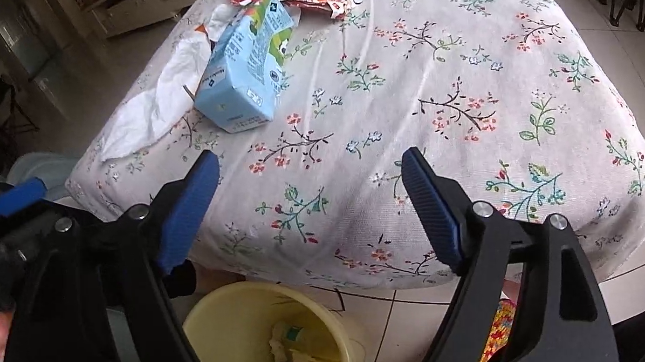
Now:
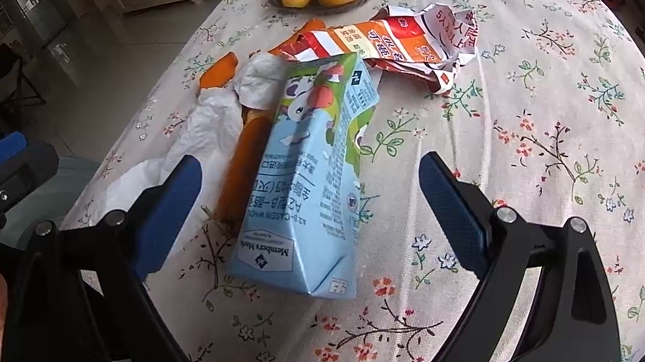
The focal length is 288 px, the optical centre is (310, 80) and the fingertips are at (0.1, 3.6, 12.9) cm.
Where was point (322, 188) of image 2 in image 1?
[248, 54]
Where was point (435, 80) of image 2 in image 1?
[330, 8]
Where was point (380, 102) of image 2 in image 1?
[298, 28]
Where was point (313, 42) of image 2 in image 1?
out of view
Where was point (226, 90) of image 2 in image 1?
[200, 32]
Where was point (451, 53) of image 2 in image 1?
out of view
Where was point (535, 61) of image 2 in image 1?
out of view
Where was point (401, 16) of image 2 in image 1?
out of view
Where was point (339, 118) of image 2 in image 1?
[261, 25]
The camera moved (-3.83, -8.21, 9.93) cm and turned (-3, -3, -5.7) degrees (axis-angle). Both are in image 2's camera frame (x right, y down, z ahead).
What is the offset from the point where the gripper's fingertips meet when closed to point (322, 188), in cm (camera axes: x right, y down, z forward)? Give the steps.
In image 1: (248, 54)
Lens distortion: small
Without the rotation = (248, 54) rotated by (3, 3, 5.7) degrees = (267, 34)
Parallax in y = 34 − 188 = -154 px
Pixels from centre = 34 − 80 = -46 px
Depth = (focal length × move down − pixels from centre × move ahead) / parallax = (288 × (-8.21) − (-46) × 9.93) / (-154) = (-2364.48 − (-456.78)) / (-154) = -1907.7 / (-154) = 12.4 cm
Right of the camera ≈ 0.5 cm
Down from the camera ≈ 4.9 cm
From the fingertips = (right, down, depth) − fingertips = (0.5, 4.9, 12.4) − (0.1, 3.6, 12.9) = (0.4, 1.3, -0.5) cm
Between the fingers? maybe
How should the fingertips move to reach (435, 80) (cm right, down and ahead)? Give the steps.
In image 1: (330, 8)
Lens distortion: small
Without the rotation = (330, 8) rotated by (3, 3, 5.7) degrees = (354, -6)
Parallax in y = -6 − 80 = -86 px
Pixels from centre = -6 − 80 = -86 px
Depth = (focal length × move down − pixels from centre × move ahead) / parallax = (288 × (-8.21) − (-86) × 9.93) / (-86) = (-2364.48 − (-853.98)) / (-86) = -1510.5 / (-86) = 17.6 cm
Right of the camera ≈ 8.2 cm
Down from the camera ≈ 0.0 cm
From the fingertips = (right, down, depth) − fingertips = (8.2, 0.0, 17.6) − (0.1, 3.6, 12.9) = (8.1, -3.6, 4.7) cm
Between the fingers? no
